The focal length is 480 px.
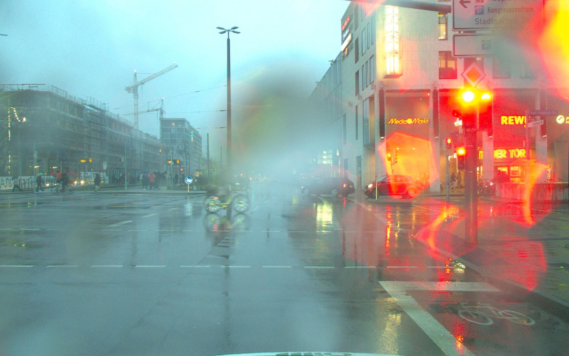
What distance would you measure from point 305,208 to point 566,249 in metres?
47.6

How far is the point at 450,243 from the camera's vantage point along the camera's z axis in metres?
10.7

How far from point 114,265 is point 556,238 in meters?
9.34

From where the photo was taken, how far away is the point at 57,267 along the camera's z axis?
7.62 m

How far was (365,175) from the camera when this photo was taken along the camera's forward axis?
168ft

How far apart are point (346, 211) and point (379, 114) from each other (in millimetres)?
14935

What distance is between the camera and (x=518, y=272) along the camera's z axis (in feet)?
25.0

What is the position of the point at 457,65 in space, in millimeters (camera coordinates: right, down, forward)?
(3799, -2347, 10779)

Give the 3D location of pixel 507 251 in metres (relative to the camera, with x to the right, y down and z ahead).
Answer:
(4.51, 1.50, 9.88)

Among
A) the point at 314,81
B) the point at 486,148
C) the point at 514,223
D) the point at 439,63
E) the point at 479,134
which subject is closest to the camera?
the point at 439,63

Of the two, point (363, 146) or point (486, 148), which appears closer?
point (486, 148)

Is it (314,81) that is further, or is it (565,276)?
(314,81)

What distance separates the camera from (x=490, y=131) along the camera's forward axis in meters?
45.0

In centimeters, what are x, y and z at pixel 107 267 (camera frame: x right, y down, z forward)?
(-292, 141, 770)

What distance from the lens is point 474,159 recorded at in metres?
57.3

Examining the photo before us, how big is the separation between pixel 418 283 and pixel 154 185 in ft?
137

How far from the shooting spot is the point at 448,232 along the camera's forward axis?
1268cm

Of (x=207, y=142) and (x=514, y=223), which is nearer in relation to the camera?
(x=514, y=223)

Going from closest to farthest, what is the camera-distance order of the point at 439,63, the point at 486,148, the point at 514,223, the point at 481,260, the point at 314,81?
1. the point at 481,260
2. the point at 439,63
3. the point at 514,223
4. the point at 486,148
5. the point at 314,81

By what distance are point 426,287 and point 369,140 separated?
140 feet

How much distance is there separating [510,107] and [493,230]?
40572 mm

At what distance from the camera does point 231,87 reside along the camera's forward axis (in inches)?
1802

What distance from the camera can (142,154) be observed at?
125 ft
